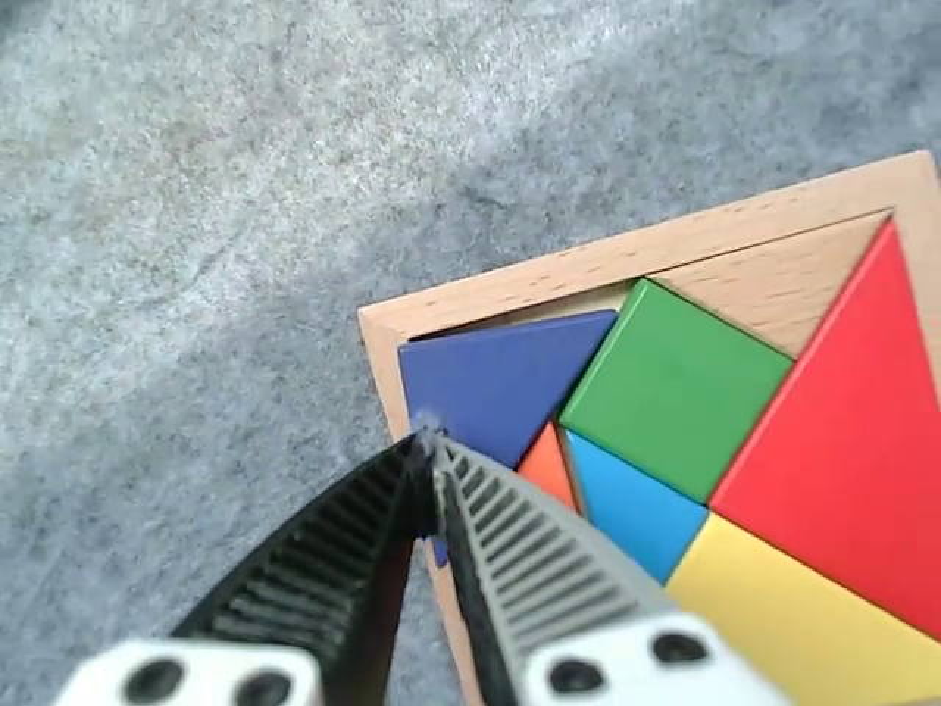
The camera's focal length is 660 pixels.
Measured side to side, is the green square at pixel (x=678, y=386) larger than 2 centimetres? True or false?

true

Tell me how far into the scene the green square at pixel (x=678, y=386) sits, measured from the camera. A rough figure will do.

It's about 14 centimetres away.

